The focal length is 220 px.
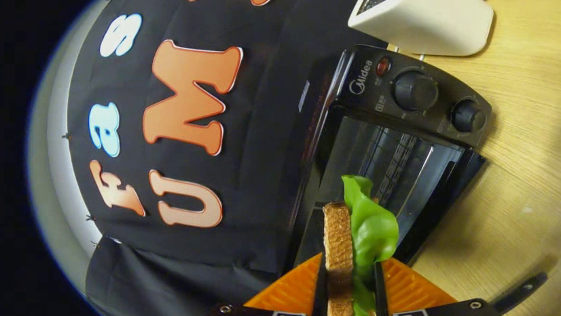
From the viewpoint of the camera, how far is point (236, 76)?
0.564 meters

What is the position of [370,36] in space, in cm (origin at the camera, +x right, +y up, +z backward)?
(21.8, 39.4, -49.5)

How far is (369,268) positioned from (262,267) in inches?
39.76

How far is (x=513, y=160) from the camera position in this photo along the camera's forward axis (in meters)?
0.132

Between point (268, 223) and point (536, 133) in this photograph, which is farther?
point (268, 223)

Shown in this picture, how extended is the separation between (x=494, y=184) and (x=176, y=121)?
0.731m

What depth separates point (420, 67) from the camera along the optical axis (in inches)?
5.38

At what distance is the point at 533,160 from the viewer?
106 mm

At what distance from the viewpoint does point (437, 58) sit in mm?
274

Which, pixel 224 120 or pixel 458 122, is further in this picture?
pixel 224 120

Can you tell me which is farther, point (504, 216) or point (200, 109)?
point (200, 109)

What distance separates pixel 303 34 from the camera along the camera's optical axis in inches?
20.11

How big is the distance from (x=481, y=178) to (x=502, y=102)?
0.110 m

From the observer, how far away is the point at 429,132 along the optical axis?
161 millimetres

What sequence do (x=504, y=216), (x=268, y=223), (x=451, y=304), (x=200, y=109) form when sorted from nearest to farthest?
(x=451, y=304) < (x=504, y=216) < (x=200, y=109) < (x=268, y=223)

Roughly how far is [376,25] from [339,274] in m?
0.349

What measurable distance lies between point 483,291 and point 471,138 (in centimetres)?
20.0

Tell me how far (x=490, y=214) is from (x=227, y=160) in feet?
2.167

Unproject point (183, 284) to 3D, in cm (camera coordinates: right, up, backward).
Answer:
(-56.0, -69.6, -88.0)

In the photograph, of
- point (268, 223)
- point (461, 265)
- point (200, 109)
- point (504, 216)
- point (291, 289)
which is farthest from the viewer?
point (268, 223)

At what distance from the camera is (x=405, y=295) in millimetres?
71

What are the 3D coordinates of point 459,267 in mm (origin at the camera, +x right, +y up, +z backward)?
(196, -151, -166)

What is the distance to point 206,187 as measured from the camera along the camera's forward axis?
73.6 centimetres
